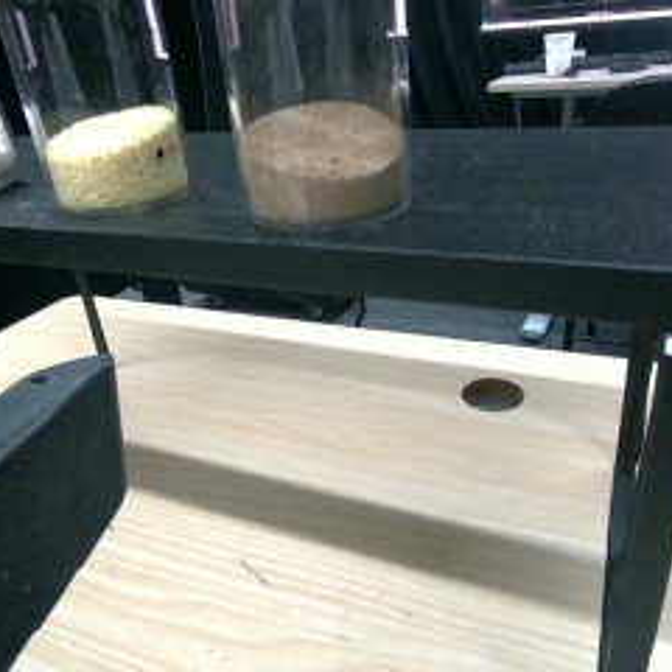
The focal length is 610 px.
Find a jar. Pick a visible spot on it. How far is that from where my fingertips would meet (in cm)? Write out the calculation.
Where the fingertips would meet: pixel (402, 370), depth ~ 11.2 cm
Jar: pixel (85, 46), depth ~ 21.0 cm
Ahead = object depth - fingertip depth = 21.0 - 11.2 = 9.8 cm
Right of the fingertips ~ -10.2 cm
Down from the fingertips ~ -10.7 cm
Straight-line distance = sqrt(ahead**2 + right**2 + down**2) = sqrt(9.8**2 + (-10.2)**2 + (-10.7)**2) = 17.7 cm
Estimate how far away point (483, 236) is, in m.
0.180
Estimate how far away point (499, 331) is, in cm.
189.0
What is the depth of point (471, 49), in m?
2.074
